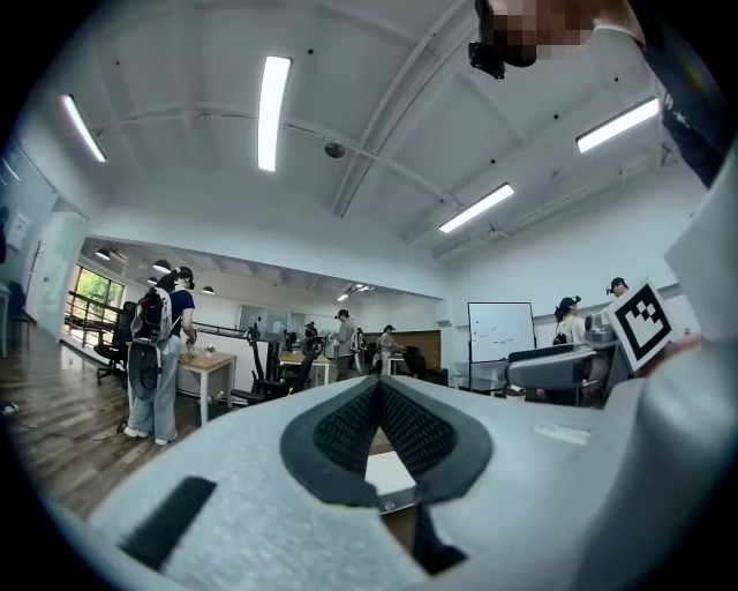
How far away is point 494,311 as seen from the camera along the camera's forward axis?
2.26m

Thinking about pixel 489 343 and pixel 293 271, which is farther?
pixel 293 271

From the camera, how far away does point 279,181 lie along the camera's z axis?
7.921ft

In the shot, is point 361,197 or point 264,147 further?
point 361,197

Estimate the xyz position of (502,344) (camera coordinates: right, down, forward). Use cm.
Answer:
(189.5, 73.6, 212.4)

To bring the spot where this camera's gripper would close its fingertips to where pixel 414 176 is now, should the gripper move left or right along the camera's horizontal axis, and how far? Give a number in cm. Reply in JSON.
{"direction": "right", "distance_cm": 49.3}

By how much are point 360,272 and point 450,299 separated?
2.21 meters

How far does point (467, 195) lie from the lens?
2366 mm

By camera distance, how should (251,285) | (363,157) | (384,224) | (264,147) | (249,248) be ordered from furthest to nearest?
(251,285)
(384,224)
(249,248)
(363,157)
(264,147)

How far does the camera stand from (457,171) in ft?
6.57

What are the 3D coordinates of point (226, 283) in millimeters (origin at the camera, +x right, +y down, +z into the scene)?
(-4395, -319, 4387)

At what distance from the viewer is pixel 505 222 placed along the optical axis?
8.597 ft

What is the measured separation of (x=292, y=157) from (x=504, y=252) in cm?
390.8

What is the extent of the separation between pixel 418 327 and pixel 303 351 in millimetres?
4164

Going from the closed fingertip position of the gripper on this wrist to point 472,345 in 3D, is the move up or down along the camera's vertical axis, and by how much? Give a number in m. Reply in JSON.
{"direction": "down", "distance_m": 0.671}

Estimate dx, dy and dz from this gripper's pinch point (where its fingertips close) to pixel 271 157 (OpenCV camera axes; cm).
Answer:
(-101.4, -142.9, 123.3)

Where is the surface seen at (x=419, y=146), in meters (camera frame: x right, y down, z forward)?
(0.600, -1.861, 1.757)

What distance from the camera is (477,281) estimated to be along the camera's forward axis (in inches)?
127.53

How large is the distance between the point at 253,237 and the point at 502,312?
3.95 m

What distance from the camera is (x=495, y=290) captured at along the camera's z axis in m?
2.89

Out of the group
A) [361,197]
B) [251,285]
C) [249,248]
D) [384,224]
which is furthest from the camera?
[251,285]

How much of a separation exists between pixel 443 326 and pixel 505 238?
90.97 inches

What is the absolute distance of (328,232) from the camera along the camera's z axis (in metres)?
2.88

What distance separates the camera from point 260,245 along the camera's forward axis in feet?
7.70

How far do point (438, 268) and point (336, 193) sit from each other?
2756mm

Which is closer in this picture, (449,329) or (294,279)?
(449,329)

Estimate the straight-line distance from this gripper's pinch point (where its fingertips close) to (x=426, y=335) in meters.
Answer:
4.70
